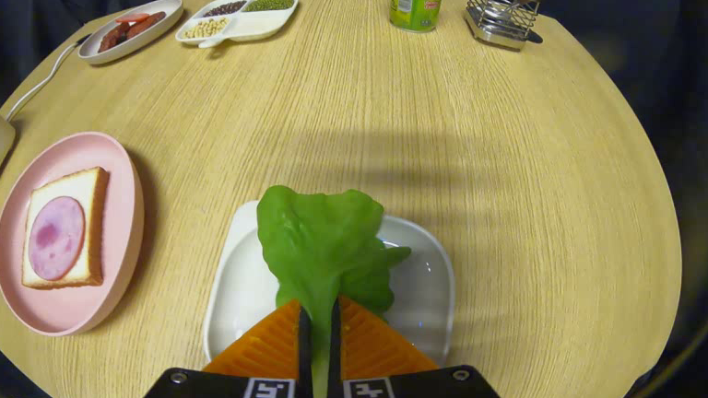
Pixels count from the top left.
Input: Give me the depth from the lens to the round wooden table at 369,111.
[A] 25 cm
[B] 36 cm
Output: A
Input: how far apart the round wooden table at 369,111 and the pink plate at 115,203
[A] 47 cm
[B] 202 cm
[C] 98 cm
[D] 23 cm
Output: D
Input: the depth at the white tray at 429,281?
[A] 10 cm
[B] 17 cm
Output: B
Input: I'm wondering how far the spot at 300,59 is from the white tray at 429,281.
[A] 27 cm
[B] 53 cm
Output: A
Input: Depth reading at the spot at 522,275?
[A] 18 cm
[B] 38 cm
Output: A
